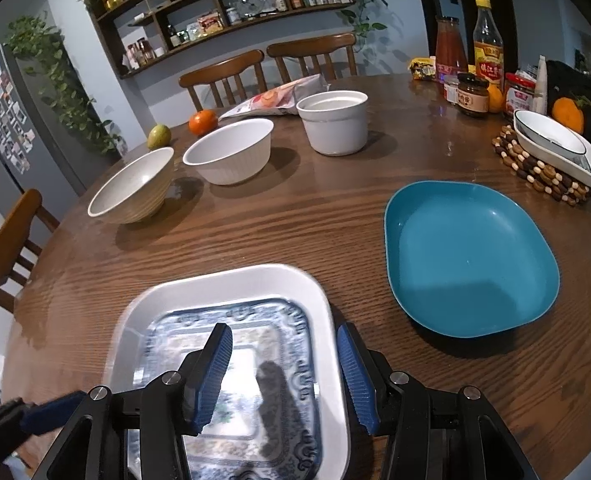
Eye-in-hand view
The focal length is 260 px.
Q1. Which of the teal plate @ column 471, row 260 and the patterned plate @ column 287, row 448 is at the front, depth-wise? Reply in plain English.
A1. The patterned plate is nearer the lens.

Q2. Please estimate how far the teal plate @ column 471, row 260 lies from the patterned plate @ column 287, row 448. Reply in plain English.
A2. Estimated: 0.165 m.

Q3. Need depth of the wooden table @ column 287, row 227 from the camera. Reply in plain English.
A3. About 0.220 m from the camera.

